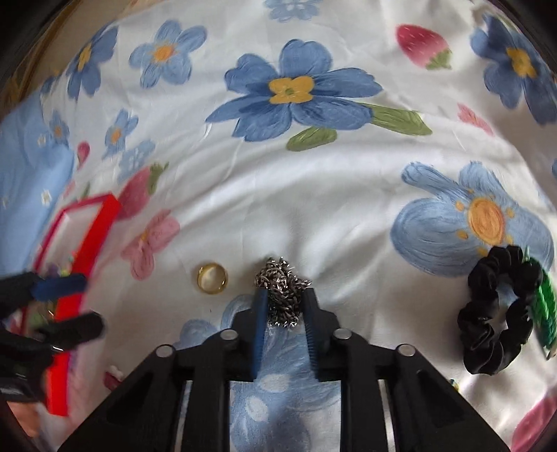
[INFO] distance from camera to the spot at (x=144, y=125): 350 mm.
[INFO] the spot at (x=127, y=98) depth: 321 mm.
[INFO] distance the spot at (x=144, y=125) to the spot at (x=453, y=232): 539 mm.
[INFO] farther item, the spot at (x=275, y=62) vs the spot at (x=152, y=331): The spot at (x=275, y=62).
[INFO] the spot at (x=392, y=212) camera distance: 137 mm.
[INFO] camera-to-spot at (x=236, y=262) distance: 146 mm.
